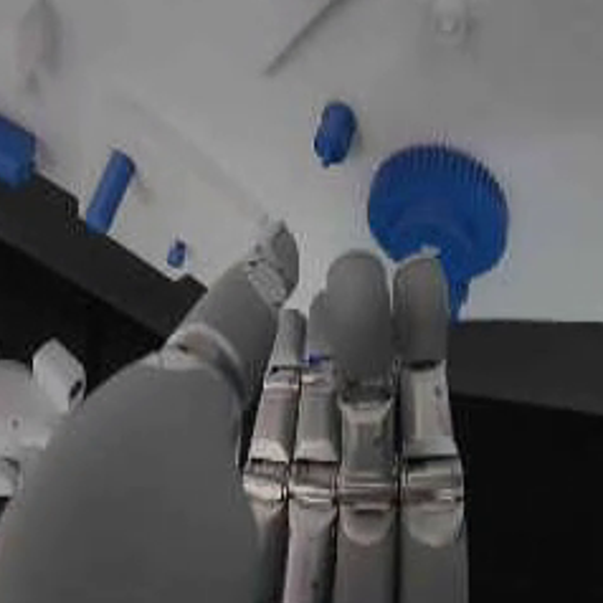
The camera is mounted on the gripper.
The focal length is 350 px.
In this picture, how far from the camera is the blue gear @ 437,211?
0.131 metres
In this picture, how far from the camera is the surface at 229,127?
0.157 metres
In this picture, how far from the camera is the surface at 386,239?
0.157 metres
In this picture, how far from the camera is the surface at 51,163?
0.221 metres
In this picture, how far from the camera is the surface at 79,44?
0.128 metres
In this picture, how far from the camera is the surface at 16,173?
0.188 metres
